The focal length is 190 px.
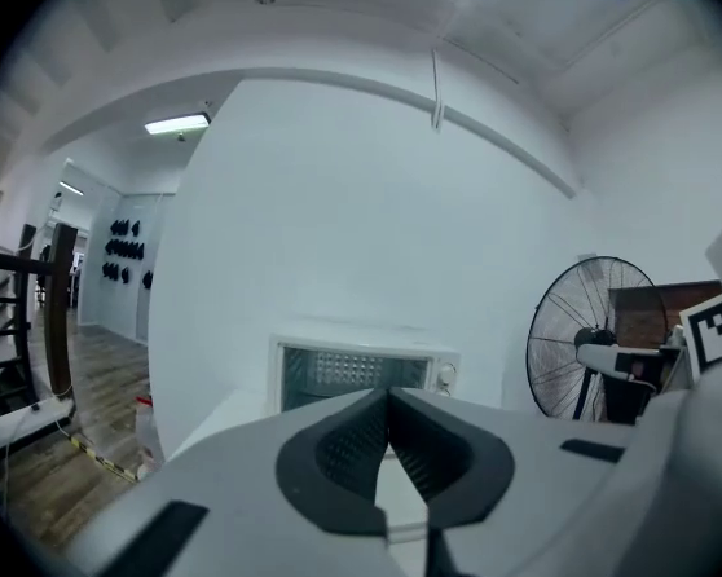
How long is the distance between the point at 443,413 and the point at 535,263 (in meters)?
1.140

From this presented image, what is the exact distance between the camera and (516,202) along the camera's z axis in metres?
0.797

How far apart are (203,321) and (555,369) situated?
1.332 m

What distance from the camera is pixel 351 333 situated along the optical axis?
50.7 centimetres

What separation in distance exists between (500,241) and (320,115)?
97.0cm

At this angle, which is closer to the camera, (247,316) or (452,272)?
(247,316)

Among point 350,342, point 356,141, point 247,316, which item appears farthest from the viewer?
point 356,141

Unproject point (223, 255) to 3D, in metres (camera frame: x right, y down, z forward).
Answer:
(-0.464, -0.111, 0.592)

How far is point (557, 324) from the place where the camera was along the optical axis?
55.7cm

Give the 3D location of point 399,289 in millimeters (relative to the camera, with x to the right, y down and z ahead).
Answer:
(133, 2, 670)

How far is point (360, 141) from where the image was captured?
2.256ft

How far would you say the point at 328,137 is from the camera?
0.670 m

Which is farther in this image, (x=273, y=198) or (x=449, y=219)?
(x=449, y=219)

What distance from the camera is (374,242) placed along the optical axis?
0.668 m

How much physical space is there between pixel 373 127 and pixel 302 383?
102.5cm

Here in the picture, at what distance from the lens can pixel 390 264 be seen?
0.671 meters

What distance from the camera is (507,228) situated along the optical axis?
30.34 inches

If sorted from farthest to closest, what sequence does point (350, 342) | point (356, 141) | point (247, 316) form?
1. point (356, 141)
2. point (247, 316)
3. point (350, 342)

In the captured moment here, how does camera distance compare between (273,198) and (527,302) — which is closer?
(273,198)

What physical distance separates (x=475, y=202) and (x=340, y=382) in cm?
91.9

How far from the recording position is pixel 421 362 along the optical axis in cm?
41.2

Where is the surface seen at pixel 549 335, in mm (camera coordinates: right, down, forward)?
(748, 190, 566)

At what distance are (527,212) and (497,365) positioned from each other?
32.53 inches
